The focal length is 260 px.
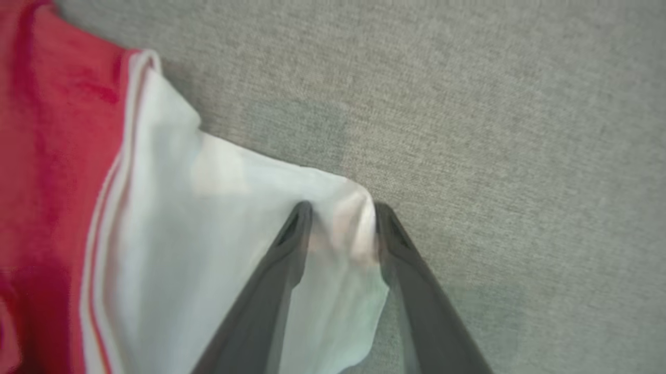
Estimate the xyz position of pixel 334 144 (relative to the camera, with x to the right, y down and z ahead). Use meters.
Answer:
(0.001, -0.014, 0.086)

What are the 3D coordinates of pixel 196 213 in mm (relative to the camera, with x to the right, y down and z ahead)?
(-47, 10, 89)

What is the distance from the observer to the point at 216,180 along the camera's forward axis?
8.7 cm

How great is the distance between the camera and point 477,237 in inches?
3.80

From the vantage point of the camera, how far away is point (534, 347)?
0.111 meters

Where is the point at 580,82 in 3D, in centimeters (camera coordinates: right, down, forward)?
(9.1, -3.8, 8.9)

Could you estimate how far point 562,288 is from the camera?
4.14 inches

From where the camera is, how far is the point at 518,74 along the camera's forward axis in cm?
8.7

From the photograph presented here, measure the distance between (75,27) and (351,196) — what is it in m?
0.100

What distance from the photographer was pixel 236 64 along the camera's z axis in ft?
0.260

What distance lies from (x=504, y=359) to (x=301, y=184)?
12.0 centimetres

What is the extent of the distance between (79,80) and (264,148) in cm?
6.0

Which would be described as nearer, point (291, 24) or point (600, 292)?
point (291, 24)

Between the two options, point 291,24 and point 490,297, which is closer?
point 291,24

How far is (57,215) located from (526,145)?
169 millimetres

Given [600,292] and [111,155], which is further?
[600,292]

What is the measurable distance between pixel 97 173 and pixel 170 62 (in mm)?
44

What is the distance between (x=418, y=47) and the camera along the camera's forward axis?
0.271ft

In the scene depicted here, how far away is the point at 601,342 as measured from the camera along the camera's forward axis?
0.115 metres

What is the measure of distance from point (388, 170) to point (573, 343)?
0.125 m

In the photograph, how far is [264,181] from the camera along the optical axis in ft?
0.284
